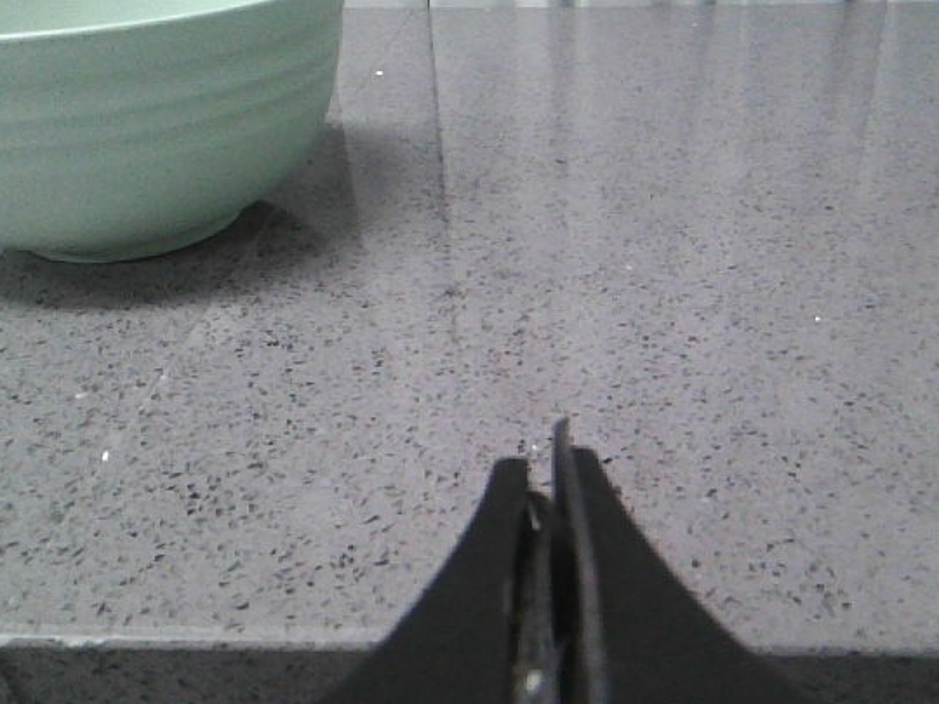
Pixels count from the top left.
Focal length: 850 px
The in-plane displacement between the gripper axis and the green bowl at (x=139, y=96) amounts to 0.122 meters to the left and 0.033 meters up.
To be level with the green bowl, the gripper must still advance 0.165 meters.
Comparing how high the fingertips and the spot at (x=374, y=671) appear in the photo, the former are higher.
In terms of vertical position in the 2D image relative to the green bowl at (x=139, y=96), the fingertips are further down.
